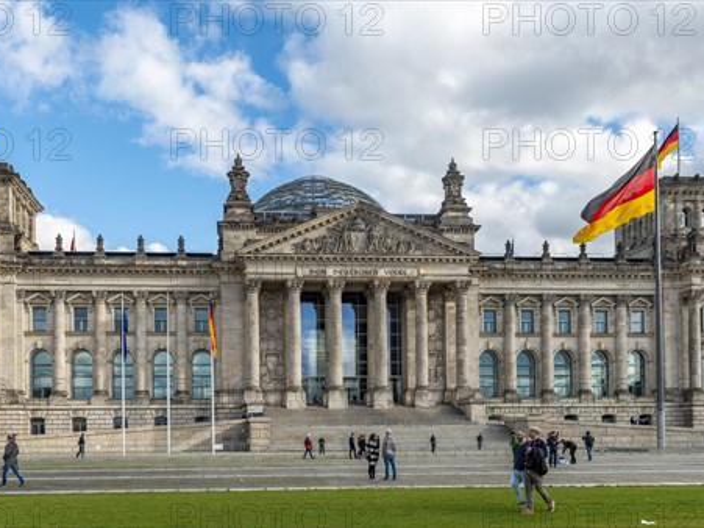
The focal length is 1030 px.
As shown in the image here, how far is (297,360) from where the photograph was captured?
77227 mm

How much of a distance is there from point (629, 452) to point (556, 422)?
1370cm

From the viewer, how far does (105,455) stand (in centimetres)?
5993

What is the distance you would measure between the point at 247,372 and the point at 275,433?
10.4m

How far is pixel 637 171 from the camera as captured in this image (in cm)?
5107

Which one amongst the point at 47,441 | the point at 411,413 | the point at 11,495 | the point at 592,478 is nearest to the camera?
the point at 11,495

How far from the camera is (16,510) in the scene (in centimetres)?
2724

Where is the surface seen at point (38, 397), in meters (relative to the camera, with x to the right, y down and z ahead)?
(-24.25, 10.32, 78.79)

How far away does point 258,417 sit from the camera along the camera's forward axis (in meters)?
68.9

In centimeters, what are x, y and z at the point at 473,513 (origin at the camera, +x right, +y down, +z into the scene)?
(308, 630, 2610)

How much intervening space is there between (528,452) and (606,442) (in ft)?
149

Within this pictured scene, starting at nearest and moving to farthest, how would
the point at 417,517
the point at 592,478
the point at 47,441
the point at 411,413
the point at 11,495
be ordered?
the point at 417,517, the point at 11,495, the point at 592,478, the point at 47,441, the point at 411,413

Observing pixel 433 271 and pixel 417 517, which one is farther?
pixel 433 271

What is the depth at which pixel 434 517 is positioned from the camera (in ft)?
82.5

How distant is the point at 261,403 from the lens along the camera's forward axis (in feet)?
253

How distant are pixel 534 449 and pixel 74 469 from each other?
26.2 metres

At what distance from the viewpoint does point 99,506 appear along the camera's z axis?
27.7 m

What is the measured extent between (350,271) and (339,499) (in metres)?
48.2

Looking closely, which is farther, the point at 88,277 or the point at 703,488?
the point at 88,277

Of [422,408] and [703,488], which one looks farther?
[422,408]

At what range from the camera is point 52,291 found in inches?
3098

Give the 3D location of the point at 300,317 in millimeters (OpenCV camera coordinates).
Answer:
(-3984, 4164, 79357)

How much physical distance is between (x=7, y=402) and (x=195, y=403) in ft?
46.2
